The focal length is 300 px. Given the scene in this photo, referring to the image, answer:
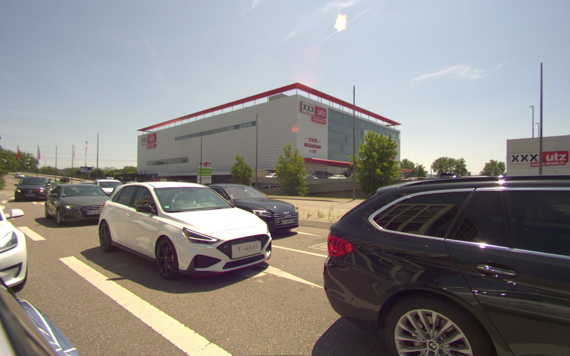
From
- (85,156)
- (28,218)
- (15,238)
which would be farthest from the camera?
(85,156)

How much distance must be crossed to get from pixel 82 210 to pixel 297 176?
34.0m

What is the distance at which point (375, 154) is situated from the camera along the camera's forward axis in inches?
1277

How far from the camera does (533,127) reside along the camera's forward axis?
49033mm

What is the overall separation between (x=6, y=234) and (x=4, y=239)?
85 millimetres

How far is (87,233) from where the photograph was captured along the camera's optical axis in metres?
8.42

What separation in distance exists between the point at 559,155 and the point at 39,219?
39.0 meters

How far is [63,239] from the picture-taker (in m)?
7.65

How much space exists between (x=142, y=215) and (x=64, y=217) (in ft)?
22.2

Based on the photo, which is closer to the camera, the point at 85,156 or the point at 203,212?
the point at 203,212

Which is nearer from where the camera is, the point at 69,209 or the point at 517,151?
the point at 69,209

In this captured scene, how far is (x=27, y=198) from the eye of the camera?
21725mm

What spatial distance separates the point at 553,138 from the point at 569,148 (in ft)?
5.02

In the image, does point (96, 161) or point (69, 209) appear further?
point (96, 161)

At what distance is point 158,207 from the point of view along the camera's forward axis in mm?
4868

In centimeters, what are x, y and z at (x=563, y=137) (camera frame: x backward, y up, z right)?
(-2733, 354, 2611)

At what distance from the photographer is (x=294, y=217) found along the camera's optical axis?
790 cm

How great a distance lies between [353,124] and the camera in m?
30.5

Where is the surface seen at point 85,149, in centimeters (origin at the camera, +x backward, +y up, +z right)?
(-7363, 657, -4851)

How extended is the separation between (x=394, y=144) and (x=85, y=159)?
7393cm

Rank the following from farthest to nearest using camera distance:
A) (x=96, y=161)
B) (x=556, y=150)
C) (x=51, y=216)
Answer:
(x=96, y=161), (x=556, y=150), (x=51, y=216)

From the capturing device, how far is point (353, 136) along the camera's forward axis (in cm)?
3056

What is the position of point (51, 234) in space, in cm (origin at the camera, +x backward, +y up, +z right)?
(-836, -159, -645)
